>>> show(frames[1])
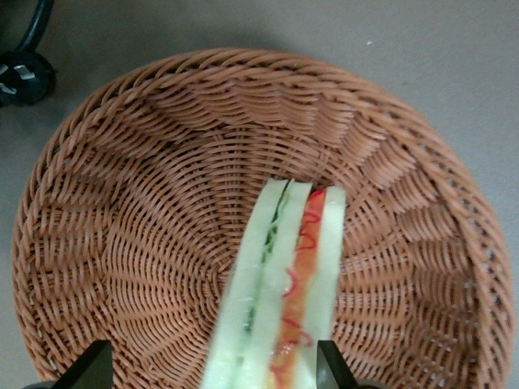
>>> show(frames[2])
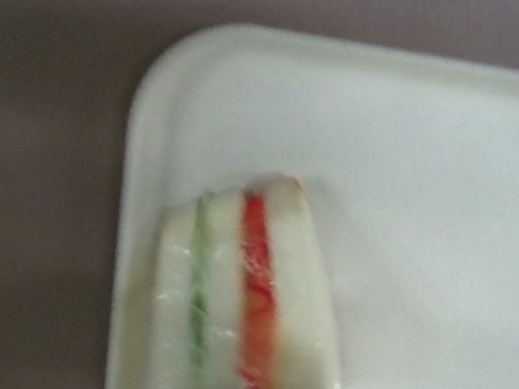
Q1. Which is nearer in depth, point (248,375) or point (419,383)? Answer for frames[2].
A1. point (248,375)

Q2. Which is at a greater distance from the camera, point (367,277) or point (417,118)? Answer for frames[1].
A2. point (367,277)

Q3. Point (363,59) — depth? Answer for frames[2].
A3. 0.23 m

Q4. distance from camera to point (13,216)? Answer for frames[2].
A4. 0.24 m

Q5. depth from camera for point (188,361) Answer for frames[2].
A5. 0.22 m

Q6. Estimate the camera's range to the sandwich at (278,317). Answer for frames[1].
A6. 0.15 m

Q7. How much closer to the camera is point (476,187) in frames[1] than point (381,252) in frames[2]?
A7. 0.07 m

